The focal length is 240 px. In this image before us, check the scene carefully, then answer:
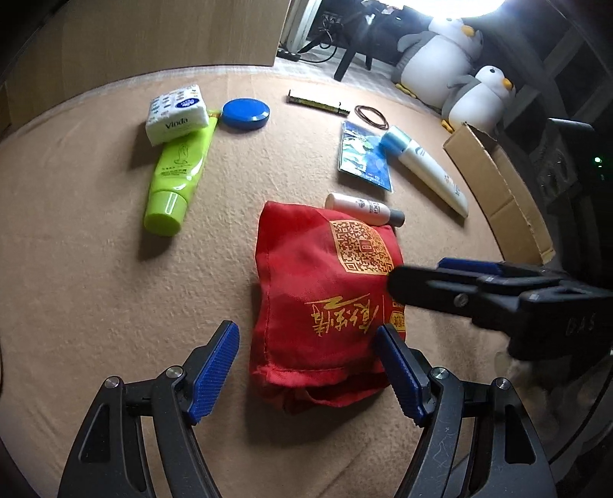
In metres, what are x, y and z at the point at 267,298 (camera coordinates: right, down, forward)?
(-0.021, 0.019, 0.120)

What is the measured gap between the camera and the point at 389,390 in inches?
5.92

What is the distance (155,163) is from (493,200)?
1.403 feet

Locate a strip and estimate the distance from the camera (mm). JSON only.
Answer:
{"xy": [318, 104], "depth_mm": 252}

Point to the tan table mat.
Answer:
(96, 287)

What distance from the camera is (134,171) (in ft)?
0.51

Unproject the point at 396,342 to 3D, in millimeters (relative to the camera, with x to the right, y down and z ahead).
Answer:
(39, 36, 95)

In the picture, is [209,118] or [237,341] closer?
[237,341]

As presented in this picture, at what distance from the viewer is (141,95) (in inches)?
7.51

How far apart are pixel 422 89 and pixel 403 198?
0.39 m

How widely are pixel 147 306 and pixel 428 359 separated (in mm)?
217

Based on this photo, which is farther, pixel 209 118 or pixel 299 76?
pixel 299 76

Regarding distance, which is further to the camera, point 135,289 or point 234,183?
point 234,183

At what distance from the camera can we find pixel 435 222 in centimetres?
23.7

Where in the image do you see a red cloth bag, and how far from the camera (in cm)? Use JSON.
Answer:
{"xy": [318, 299], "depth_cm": 11.6}

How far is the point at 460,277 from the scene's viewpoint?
8.6cm

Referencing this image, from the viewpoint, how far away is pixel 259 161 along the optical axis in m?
0.20

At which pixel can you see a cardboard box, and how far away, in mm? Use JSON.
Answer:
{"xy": [498, 188], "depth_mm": 251}

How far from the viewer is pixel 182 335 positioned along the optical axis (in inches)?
4.99

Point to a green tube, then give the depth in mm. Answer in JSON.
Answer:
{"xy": [176, 180], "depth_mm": 141}

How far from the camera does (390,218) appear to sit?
19.4cm

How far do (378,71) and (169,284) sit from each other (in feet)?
2.07
